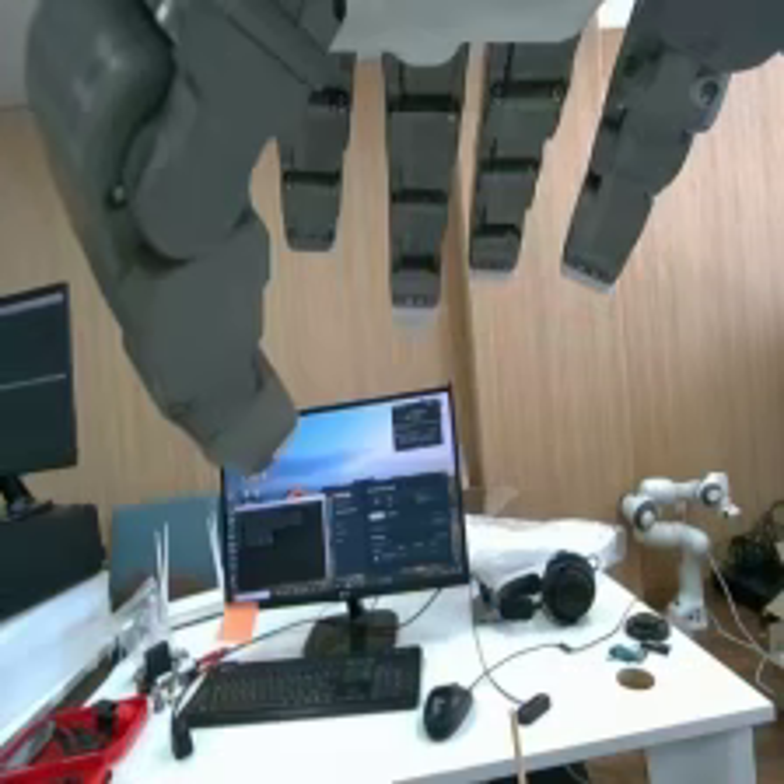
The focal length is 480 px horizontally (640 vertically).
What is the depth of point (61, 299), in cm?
108.1
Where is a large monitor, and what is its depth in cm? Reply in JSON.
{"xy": [362, 498], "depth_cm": 104.8}
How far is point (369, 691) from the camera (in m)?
0.837
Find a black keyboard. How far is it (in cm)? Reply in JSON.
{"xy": [236, 691], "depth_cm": 89.1}
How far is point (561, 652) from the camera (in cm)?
89.0
